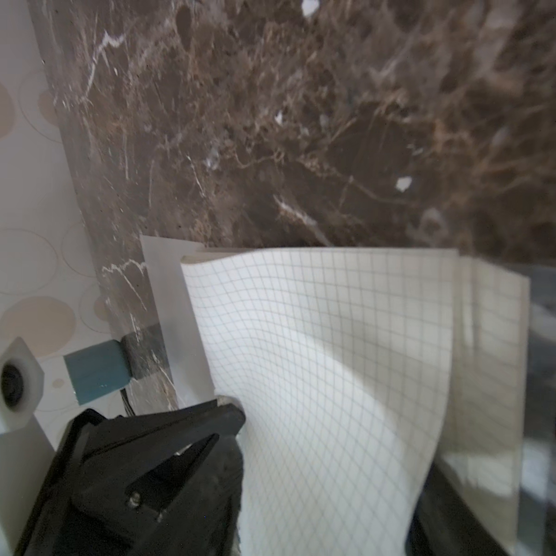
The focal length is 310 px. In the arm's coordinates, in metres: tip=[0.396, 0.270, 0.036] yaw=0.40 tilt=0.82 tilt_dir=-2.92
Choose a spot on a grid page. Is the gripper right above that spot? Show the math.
Grid page: at (481, 443)
Going straight down, the gripper lands at: (350, 427)
Offset right in the picture ≈ 0.037 m
Offset up in the picture ≈ 0.018 m, ignoring height (the point only appears below the landing spot because of the viewpoint)
Picture right, in the arm's axes = (cos(yaw), sin(yaw)) = (cos(0.40), sin(0.40)) = (0.921, 0.389)
Picture up, in the arm's axes = (-sin(yaw), cos(yaw)) = (-0.389, 0.921)
Move = offset right · picture right + offset up · picture up = 0.037 · (0.921, 0.389) + 0.018 · (-0.389, 0.921) = (0.027, 0.031) m
Target = tip + move = (0.396, 0.270) + (0.027, 0.031) = (0.423, 0.301) m
Distance to move = √(0.027² + 0.031²) = 0.041 m
Lined up (within 0.02 m)? 0.041 ≥ 0.02, so no
